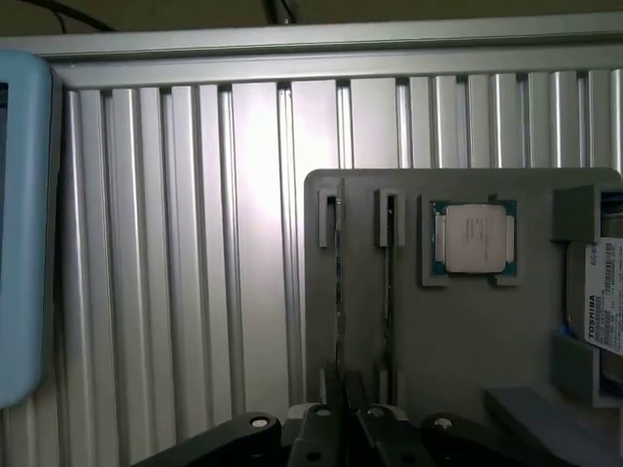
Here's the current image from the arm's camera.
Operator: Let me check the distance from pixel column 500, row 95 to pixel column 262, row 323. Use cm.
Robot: Estimated: 22.2 centimetres.
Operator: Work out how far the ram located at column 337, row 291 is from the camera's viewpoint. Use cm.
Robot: I'd estimate 24.7 centimetres.
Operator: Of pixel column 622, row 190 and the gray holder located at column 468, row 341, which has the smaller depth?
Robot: The nearer one is pixel column 622, row 190.
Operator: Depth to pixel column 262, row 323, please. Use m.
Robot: The camera is 0.259 metres from pixel column 262, row 323.
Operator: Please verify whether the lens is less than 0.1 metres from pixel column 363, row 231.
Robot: No.
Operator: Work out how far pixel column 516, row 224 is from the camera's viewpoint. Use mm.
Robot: About 238 millimetres from the camera.
